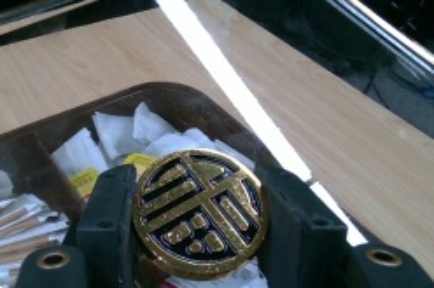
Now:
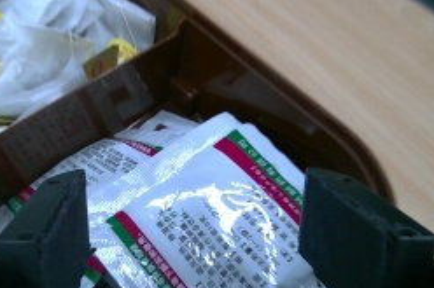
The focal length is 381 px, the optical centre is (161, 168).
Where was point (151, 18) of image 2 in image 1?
[254, 165]
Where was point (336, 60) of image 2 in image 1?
[389, 196]
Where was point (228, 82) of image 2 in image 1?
hidden
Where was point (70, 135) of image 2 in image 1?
hidden
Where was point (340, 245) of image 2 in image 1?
on the gripper
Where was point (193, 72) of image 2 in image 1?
hidden
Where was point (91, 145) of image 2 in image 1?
hidden
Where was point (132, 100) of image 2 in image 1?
hidden
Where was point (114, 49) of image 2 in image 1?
hidden
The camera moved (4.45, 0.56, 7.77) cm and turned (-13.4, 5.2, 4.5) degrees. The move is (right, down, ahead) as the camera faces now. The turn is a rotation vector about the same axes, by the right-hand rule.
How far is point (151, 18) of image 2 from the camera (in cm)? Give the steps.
Match in image 1: (254, 165)
Lens distortion: small
Corrected for the turn = (254, 165) rotated by (13.4, -5.2, -4.5) degrees = (216, 69)
Shift in x = 216 − 151 = 65 px
Pixels from centre = 216 − 161 = 55 px
Depth = (focal length × move right − pixels from centre × move ahead) ÷ shift = (381 × 4.45 − 55 × 7.77) ÷ 65 = (1695.45 − 427.35) ÷ 65 = 1268.1 ÷ 65 = 19.5 cm
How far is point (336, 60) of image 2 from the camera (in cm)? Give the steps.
Match in image 1: (389, 196)
Lens distortion: small
Corrected for the turn = (389, 196) rotated by (13.4, -5.2, -4.5) degrees = (345, 91)
Shift in y = 91 − 60 = 31 px
Pixels from centre = 91 − 168 = -77 px
Depth = (focal length × move down − pixels from centre × move ahead) ÷ shift = (381 × 0.56 − (-77) × 7.77) ÷ 31 = (213.36 − (-598.29)) ÷ 31 = 811.65 ÷ 31 = 26.2 cm
